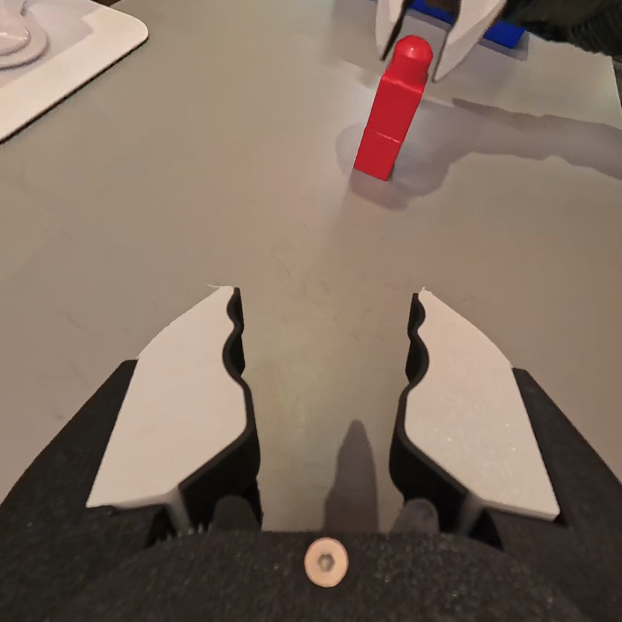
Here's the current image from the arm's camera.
> Let me know the depth of the grey table at (136,214). Give it in cm. Number only.
25.1
> Can you tell how far the point at (603,419) is from the camera? Give it in cm. Number only.
22.1
> If I'm looking through this camera, how far away is the white mat at (70,62)? Give it in cm. Number only.
31.7
> Estimate the real-world distance between the point at (161,17) and the grey table at (136,214). Give it in cm. Number only.
27.2
> How far into the scene is the point at (375,479), counting from the camera? Give it in cm. Number only.
18.5
> Distance of the point at (554,169) from the lens? Give it in cm. Number only.
35.8
> From where this photo was taken, how far away is the point at (21,111)? Give it in cm. Number only.
27.9
> Between the white mat at (70,62) and the point at (21,111), how far is it? Give it in cm. Number only.
7.3
